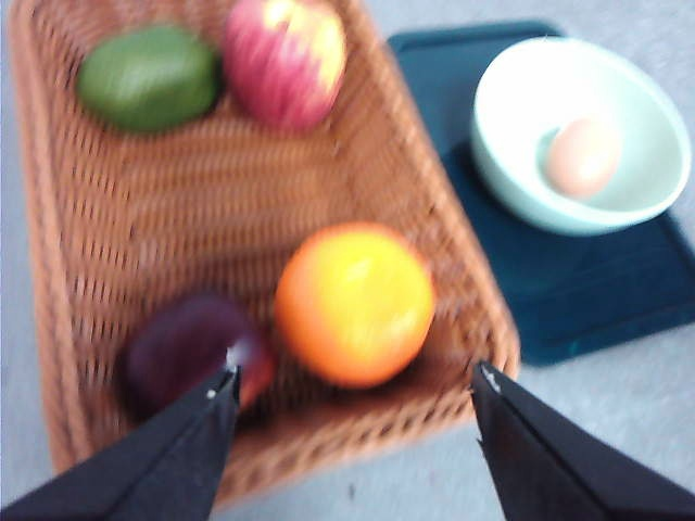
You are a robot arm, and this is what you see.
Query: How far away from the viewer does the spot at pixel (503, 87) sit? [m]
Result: ~0.33 m
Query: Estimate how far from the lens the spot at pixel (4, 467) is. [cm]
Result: ~23 cm
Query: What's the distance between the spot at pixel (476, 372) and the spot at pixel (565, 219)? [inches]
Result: ~8 in
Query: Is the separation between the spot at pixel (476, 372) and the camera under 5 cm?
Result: no
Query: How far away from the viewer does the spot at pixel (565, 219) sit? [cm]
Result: ~29 cm
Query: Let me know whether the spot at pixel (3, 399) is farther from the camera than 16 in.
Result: no
